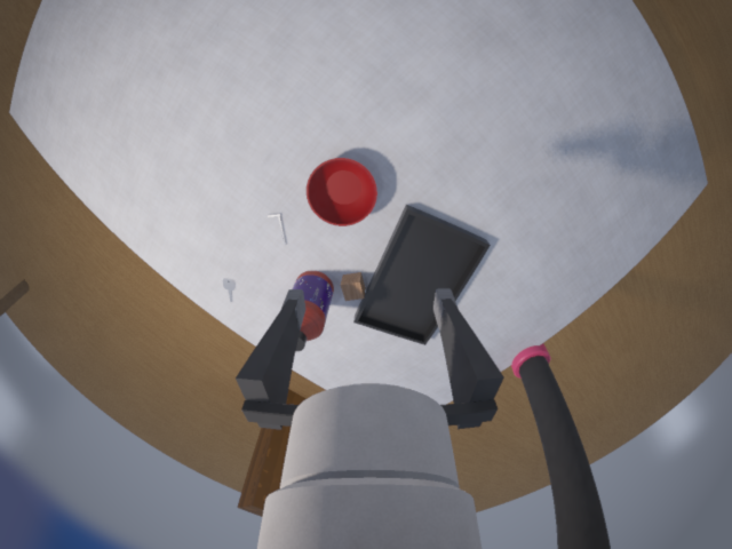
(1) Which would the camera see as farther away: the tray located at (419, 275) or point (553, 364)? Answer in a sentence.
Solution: Depth comparison of the tray located at (419, 275) and point (553, 364): the farther is point (553, 364).
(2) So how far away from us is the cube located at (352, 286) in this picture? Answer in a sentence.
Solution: The camera sees the cube located at (352, 286) at a depth of 465 mm.
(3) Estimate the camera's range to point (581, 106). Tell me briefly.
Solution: Point (581, 106) lies at roughly 317 mm from the camera.
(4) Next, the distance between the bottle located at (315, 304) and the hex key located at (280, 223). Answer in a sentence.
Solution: The segment joining the bottle located at (315, 304) and the hex key located at (280, 223) has a length of 138 mm.
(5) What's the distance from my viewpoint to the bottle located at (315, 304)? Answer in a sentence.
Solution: The bottle located at (315, 304) is at a depth of 421 mm.
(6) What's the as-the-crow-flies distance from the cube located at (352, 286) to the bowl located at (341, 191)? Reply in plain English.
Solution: Straight-line distance, the cube located at (352, 286) to the bowl located at (341, 191): 146 mm.
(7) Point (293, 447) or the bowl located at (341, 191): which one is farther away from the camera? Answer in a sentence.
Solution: Depth comparison of point (293, 447) and the bowl located at (341, 191): the farther is the bowl located at (341, 191).
